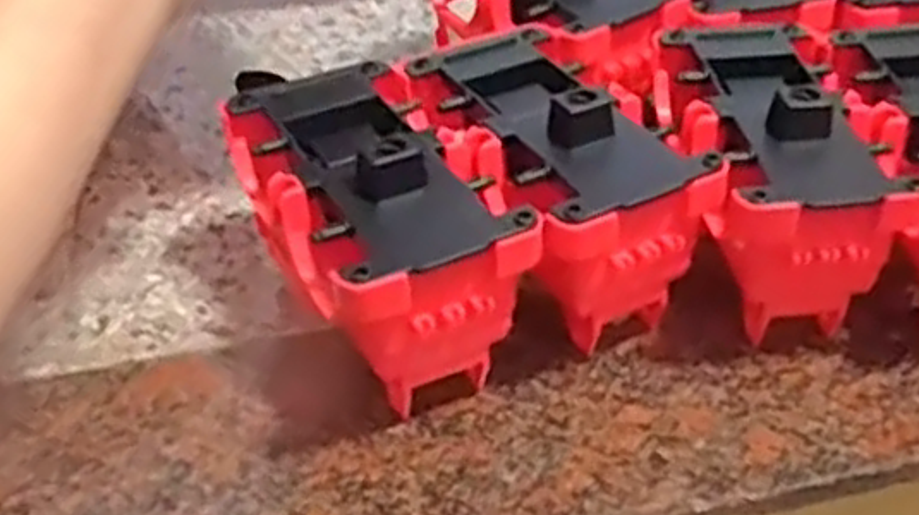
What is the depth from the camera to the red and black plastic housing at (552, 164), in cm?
47.9
